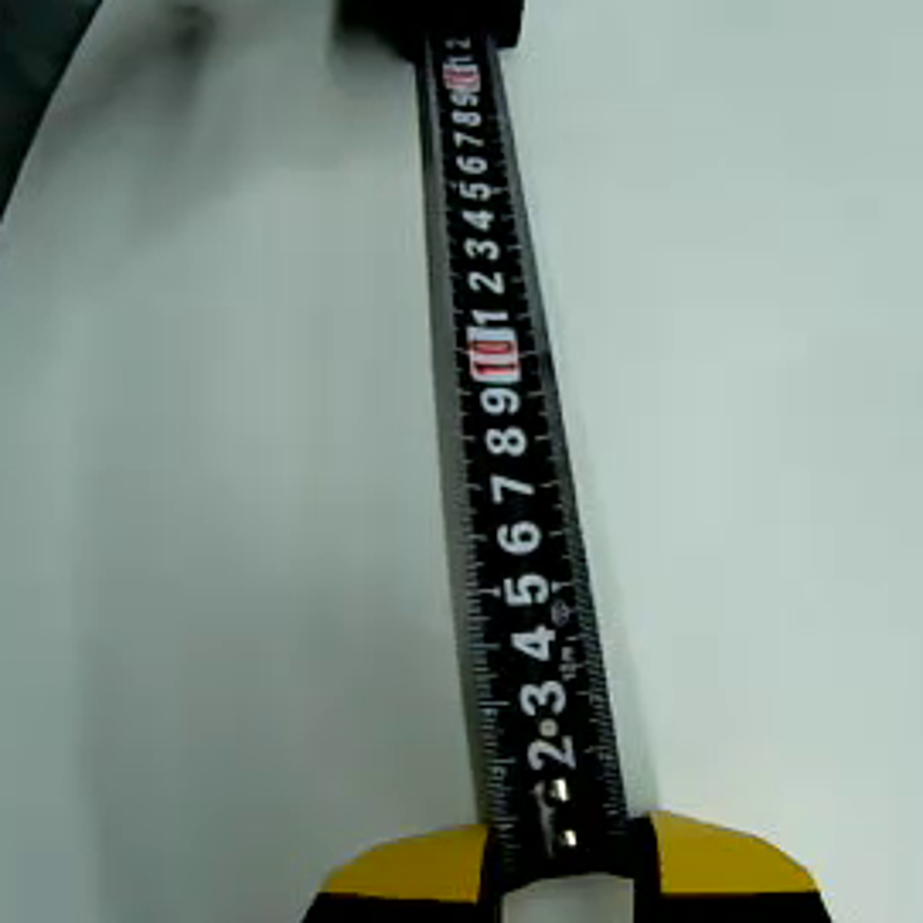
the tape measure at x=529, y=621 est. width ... 2.3 cm
